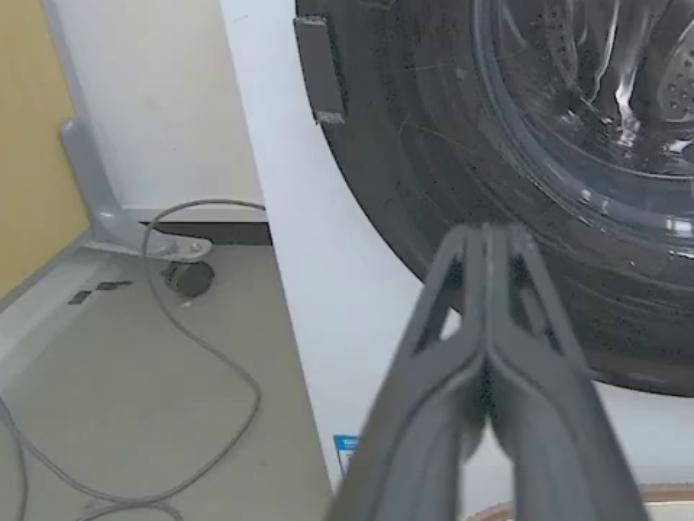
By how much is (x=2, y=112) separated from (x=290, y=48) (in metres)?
0.775

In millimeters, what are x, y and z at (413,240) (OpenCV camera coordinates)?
(44, -13, 467)

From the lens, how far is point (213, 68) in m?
1.136

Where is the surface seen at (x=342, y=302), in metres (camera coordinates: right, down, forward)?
(-0.002, 0.032, 0.559)

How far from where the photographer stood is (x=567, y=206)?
1.524 ft

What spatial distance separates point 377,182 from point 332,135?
0.131ft

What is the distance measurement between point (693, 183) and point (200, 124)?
89.4 centimetres

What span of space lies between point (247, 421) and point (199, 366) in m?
0.154

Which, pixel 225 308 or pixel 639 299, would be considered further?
pixel 225 308

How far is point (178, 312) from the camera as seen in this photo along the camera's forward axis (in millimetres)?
1171

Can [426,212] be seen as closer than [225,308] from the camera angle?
Yes

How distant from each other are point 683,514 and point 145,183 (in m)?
1.037

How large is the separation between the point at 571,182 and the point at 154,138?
35.89 inches

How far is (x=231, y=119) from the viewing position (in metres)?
1.176

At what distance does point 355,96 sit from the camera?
1.398 ft

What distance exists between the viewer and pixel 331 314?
569 millimetres

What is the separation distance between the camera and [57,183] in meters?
1.196

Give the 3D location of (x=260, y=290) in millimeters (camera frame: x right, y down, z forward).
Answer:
(-130, 46, 1176)

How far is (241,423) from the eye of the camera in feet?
3.039

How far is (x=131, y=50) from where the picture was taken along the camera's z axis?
3.809ft
